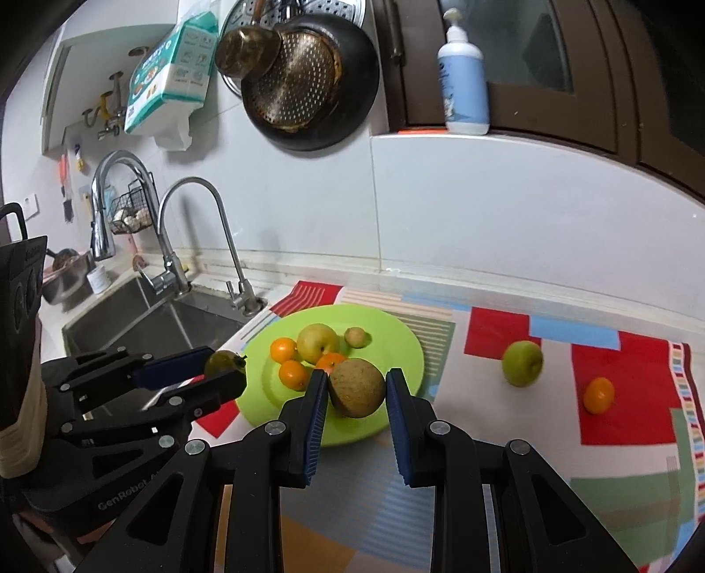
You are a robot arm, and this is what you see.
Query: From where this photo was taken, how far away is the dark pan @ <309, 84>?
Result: ~26 centimetres
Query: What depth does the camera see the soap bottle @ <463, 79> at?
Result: ~23 centimetres
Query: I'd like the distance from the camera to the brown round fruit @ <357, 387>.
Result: ~11 centimetres
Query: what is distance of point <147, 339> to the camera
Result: ~45 centimetres
